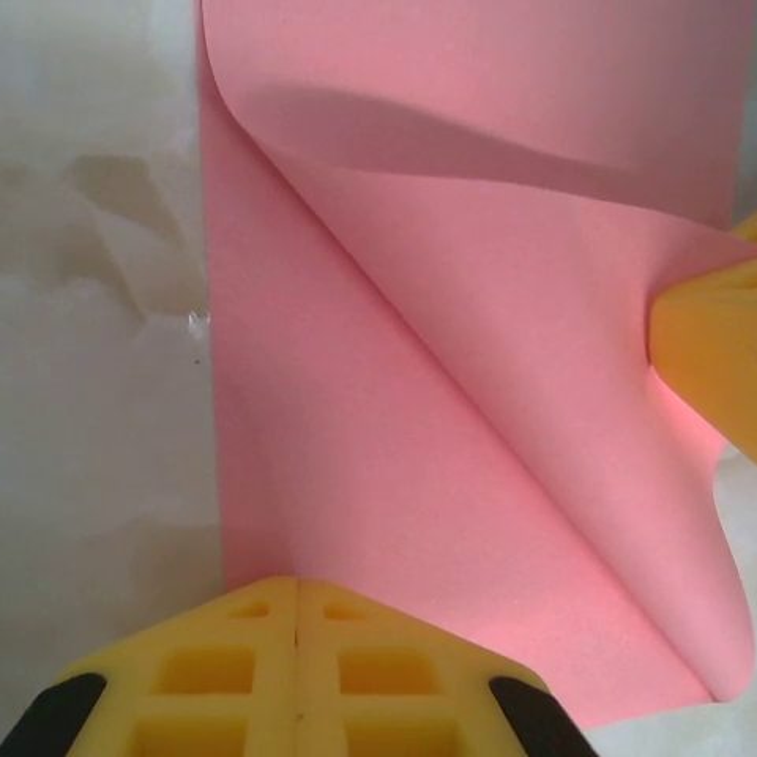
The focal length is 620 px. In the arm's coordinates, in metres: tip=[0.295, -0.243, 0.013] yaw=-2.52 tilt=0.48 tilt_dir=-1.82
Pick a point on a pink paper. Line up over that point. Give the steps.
Pink paper: at (458, 190)
Spot straight below the gripper: (294, 605)
Gap right in the image: about 0.024 m
Gap up in the image: about 0.063 m
Image right, in the arm's axes = (cos(yaw), sin(yaw)) = (cos(-2.52), sin(-2.52)) = (-0.813, -0.582)
Image up, in the arm's axes = (-sin(yaw), cos(yaw)) = (0.582, -0.813)
Move = gap right * image right + gap up * image up = 0.024 * (-0.813, -0.582) + 0.063 * (0.582, -0.813) = (0.017, -0.065) m
New position = tip + move = (0.295, -0.243) + (0.017, -0.065) = (0.312, -0.308) m
Length of the move = sqrt(0.017^2 + (-0.065)^2) = 0.067 m
Lined up already (within 0.02 m)? 0.067 >= 0.02, so no
